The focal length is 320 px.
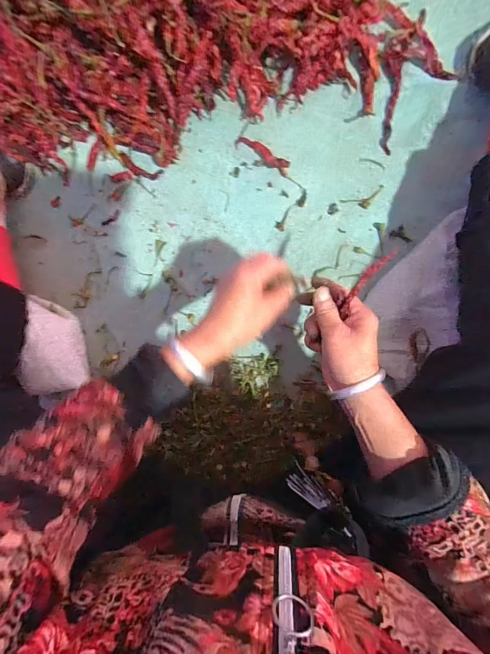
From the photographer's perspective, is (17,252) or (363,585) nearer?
(363,585)

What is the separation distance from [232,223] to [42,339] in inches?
12.74

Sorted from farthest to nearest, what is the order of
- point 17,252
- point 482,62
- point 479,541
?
point 17,252 → point 482,62 → point 479,541

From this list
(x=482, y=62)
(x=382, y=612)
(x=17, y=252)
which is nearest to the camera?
(x=382, y=612)

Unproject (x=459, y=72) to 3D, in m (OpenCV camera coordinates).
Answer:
(0.291, -0.345, 0.428)

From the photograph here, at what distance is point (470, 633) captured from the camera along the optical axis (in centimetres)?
22.7

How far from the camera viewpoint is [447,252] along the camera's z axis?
0.404 meters

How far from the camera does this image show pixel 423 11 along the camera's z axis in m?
0.439

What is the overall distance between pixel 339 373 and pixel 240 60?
0.427m

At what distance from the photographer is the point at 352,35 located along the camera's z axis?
16.48 inches

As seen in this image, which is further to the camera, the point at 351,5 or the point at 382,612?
the point at 351,5

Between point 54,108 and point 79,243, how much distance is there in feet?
0.642

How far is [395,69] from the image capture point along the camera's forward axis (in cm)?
43.5

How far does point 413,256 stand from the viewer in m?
0.423

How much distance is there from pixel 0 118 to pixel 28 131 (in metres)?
0.035

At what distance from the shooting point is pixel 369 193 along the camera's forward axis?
1.468 feet

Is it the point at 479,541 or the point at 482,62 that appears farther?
the point at 482,62

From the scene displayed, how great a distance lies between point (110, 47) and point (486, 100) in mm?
502

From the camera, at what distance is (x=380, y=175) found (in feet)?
1.457

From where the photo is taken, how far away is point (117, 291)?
19.78 inches

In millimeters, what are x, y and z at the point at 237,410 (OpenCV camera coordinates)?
(-10, 119, 449)

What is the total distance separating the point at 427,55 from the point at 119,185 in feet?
1.568

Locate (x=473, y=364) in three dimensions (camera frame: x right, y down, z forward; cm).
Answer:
(21.6, 3.5, 29.8)
